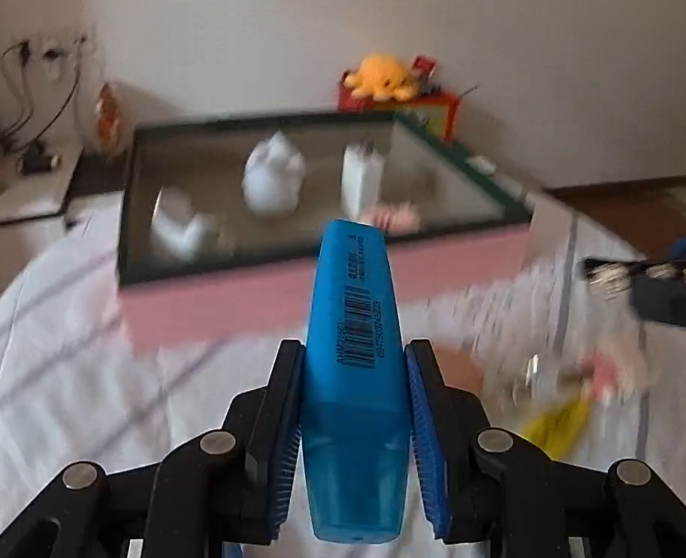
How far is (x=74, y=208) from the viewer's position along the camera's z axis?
3.127ft

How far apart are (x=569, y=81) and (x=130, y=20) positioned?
168.6 centimetres

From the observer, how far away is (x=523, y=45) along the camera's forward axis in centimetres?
149.0

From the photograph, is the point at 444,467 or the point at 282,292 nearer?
the point at 444,467

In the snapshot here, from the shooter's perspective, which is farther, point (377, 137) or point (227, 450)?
point (377, 137)

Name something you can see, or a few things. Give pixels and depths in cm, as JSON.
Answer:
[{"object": "bed", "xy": [61, 402], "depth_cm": 21.6}, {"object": "pink box", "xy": [287, 289], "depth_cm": 26.9}, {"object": "blue highlighter", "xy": [355, 365], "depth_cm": 10.8}, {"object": "yellow highlighter", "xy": [557, 421], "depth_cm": 21.9}]

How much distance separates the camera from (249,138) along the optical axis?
1.435 feet

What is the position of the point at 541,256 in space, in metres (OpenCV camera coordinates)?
(0.167, -0.016, 0.367)

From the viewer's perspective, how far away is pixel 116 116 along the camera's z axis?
1.092 metres

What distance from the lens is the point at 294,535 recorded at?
181 mm

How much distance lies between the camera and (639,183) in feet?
7.465

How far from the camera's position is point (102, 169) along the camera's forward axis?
1105 mm

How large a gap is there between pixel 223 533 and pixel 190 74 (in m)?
1.336

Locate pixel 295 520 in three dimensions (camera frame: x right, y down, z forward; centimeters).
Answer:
(-2.1, 10.9, 18.8)

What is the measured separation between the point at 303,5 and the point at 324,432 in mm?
1352

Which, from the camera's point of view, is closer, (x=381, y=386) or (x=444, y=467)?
(x=444, y=467)

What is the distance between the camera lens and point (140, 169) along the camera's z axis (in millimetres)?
374

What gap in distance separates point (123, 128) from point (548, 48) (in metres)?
1.569
